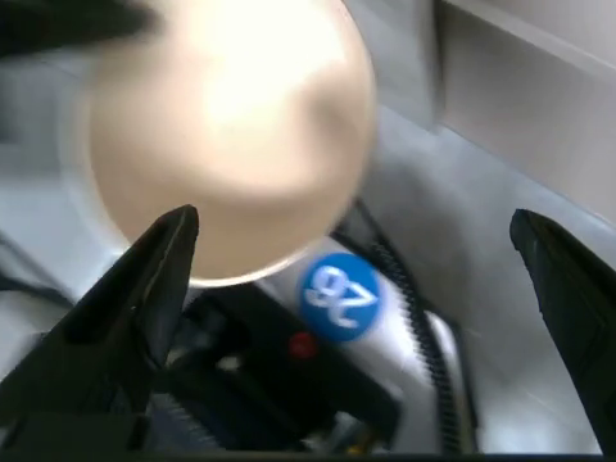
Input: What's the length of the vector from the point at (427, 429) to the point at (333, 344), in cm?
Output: 13.4
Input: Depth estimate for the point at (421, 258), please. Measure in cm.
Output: 66.7
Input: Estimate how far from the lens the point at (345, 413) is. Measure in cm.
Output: 48.8
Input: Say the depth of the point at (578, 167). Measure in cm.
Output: 48.2
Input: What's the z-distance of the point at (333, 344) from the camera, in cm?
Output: 48.3
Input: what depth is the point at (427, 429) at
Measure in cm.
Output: 44.1
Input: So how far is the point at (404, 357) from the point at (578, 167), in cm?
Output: 30.5
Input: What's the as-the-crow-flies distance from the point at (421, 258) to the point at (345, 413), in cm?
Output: 28.2
